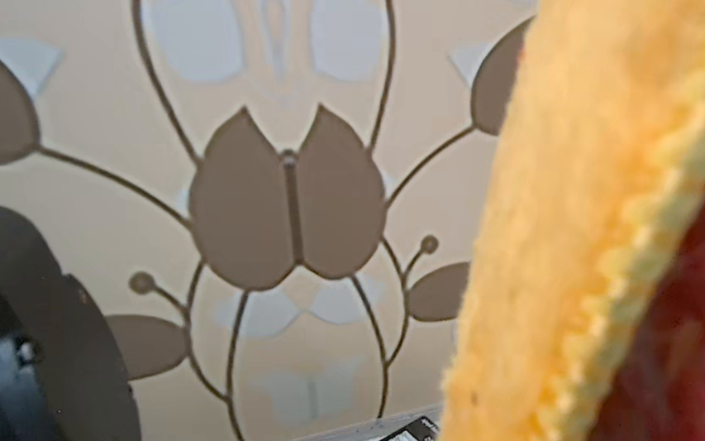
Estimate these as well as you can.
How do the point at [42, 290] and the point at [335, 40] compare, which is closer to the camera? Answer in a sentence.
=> Between the point at [335, 40] and the point at [42, 290], the nearer to the camera turns out to be the point at [42, 290].
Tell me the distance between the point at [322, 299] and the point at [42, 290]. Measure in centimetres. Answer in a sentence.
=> A string stretched from the point at [322, 299] to the point at [42, 290] would measure 36.2 centimeters.
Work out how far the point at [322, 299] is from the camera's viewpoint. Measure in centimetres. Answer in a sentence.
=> Seen from the camera, the point at [322, 299] lies at a depth of 50.9 centimeters.
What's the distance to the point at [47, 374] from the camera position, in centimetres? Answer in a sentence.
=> The z-distance from the camera to the point at [47, 374] is 14.1 centimeters.
